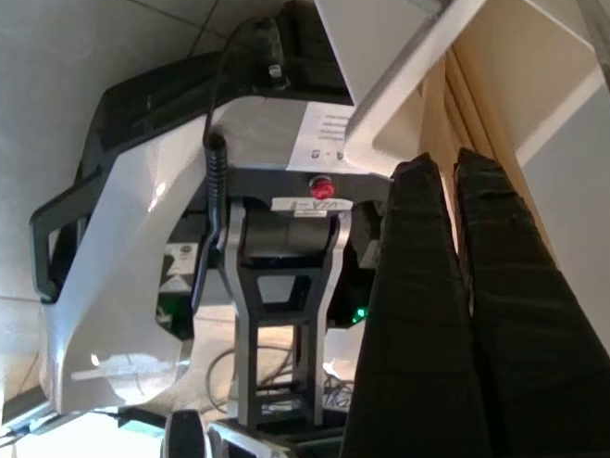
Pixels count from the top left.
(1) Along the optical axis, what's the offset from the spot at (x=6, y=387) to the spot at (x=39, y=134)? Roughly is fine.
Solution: -43 cm.
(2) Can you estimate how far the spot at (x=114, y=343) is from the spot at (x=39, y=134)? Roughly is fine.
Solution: 30 cm.
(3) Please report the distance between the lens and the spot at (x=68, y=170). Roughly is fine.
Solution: 94 cm.
